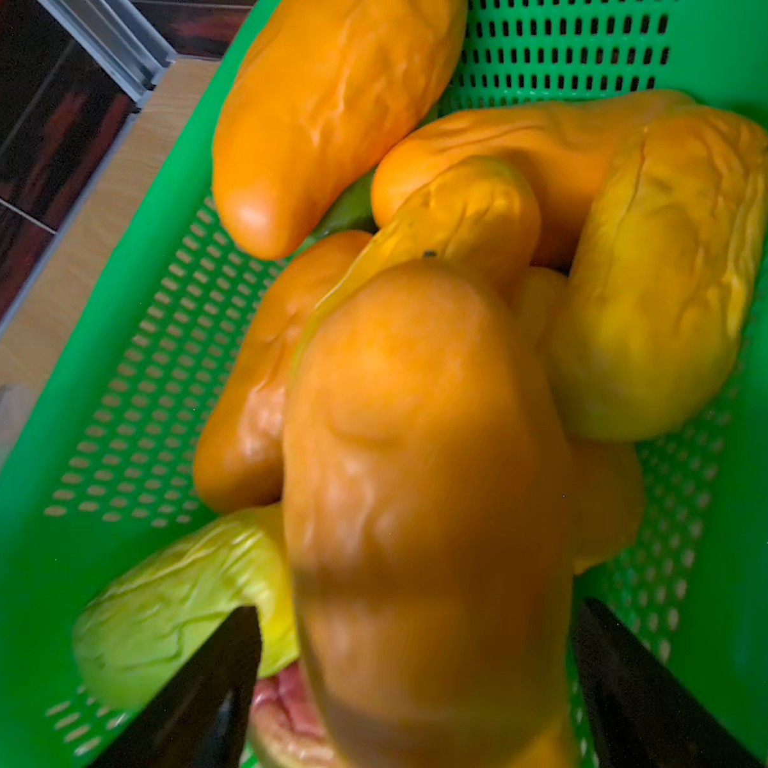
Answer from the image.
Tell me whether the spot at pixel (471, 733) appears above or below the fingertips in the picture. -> below
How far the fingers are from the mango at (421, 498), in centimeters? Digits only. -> 3.1
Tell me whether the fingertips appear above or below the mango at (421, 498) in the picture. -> below
